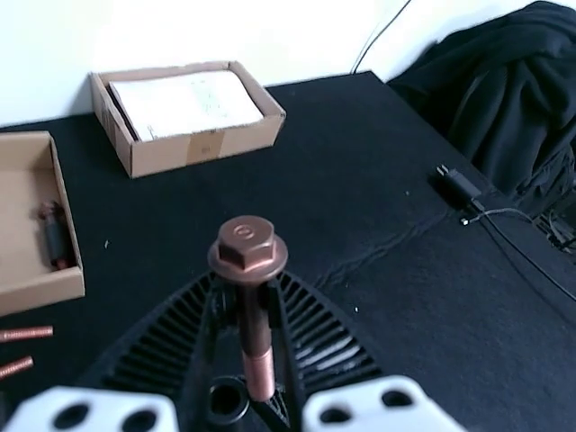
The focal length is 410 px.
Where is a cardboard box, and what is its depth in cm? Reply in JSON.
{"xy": [142, 157], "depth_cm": 40.2}
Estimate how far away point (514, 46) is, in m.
0.608
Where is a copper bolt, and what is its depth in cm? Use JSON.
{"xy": [24, 364], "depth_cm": 28.9}
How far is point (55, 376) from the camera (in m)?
0.294
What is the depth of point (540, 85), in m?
0.602
